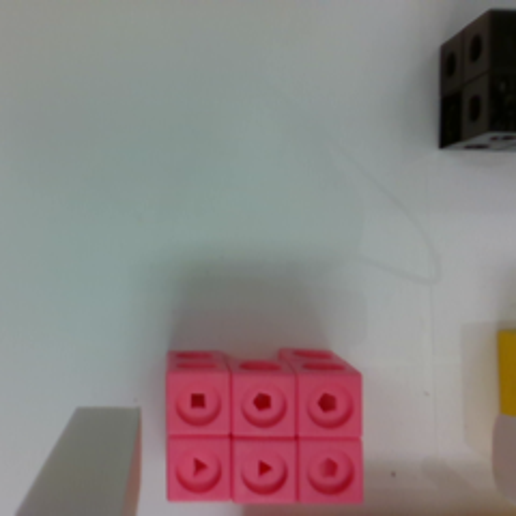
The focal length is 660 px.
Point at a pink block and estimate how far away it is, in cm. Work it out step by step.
Pixel: (198, 478)
Edge pixels: (168, 468), (228, 468)
Size in pixels = 228 − 168 = 60 px
True size ≈ 1.8 cm
Depth = focal length × true size / size in pixels = 660 × 1.8 / 60 = 19.8 cm
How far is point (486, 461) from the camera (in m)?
0.238
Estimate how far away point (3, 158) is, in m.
0.236
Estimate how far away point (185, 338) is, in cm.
23.7
